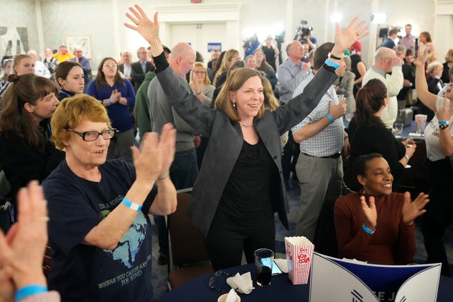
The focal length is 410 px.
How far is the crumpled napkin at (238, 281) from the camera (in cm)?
165.0
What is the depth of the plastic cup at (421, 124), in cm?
417.6
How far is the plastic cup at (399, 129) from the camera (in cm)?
421.1
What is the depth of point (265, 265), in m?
1.665
